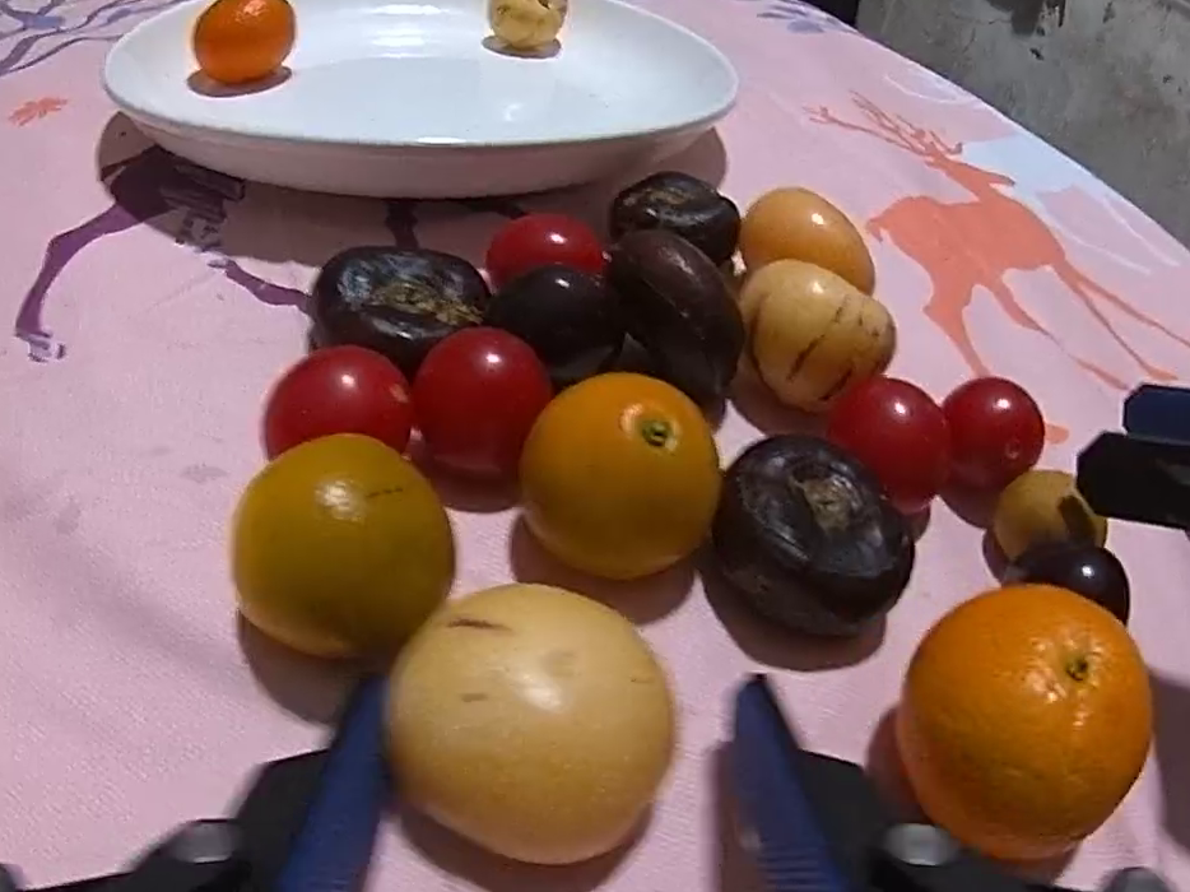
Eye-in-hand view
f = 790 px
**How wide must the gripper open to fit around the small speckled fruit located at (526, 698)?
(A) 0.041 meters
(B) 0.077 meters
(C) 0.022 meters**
A

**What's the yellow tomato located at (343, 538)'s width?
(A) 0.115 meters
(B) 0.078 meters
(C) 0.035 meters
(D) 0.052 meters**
C

